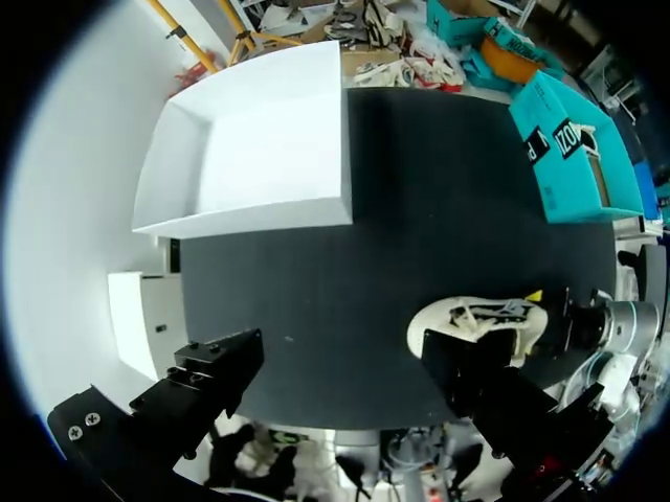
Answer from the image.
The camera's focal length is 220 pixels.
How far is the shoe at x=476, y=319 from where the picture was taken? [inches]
10.1 inches
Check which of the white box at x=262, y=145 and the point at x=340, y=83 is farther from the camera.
The white box at x=262, y=145
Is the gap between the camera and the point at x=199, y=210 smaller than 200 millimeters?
No
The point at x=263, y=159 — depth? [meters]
0.378 meters
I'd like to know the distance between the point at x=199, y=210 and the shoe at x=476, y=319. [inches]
21.3 inches
